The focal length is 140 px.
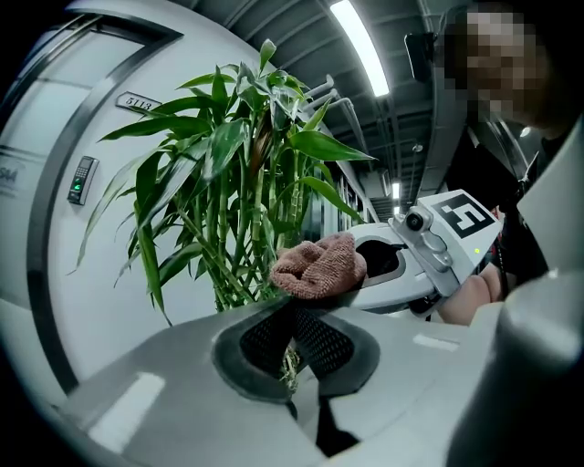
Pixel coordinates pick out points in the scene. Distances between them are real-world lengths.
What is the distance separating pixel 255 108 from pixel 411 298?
1.185ft

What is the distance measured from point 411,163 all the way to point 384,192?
1.263m

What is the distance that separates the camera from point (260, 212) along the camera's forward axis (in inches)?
10.14

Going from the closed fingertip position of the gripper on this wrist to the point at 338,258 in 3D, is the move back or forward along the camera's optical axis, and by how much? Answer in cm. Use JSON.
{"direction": "back", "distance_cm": 4.1}

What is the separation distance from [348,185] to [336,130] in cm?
104.0

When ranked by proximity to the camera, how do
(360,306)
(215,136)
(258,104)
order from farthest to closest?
1. (258,104)
2. (215,136)
3. (360,306)

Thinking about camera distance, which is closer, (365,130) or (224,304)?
(224,304)

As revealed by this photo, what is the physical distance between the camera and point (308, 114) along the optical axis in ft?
4.888

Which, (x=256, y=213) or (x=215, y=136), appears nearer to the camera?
(x=215, y=136)

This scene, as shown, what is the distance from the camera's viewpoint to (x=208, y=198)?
0.307 metres

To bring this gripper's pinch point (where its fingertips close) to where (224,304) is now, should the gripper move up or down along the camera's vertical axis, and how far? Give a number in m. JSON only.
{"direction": "down", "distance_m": 0.126}

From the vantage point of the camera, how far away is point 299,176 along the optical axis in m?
0.415

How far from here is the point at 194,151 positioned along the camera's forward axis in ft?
0.454

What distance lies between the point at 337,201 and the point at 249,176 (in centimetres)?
17.9

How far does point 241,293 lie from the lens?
285mm

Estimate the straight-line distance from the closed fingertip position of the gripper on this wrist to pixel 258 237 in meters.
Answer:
0.171

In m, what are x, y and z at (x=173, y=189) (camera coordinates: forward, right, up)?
(0.118, -0.125, 0.045)

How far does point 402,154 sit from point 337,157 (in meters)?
3.392

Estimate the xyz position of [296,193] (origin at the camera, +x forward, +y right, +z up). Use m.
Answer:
(0.326, 0.013, 0.090)

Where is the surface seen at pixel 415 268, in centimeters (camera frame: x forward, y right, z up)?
(9.7, 11.2, -3.4)

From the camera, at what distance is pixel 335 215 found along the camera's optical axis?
2027 mm

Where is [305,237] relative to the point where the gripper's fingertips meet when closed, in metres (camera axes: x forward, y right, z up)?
(1.263, 0.136, -0.012)

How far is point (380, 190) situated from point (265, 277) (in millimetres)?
4332

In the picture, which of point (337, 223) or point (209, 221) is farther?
point (337, 223)

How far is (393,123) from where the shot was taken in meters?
1.607

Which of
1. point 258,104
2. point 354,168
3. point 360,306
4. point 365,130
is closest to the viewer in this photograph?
point 360,306

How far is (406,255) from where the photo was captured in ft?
0.354
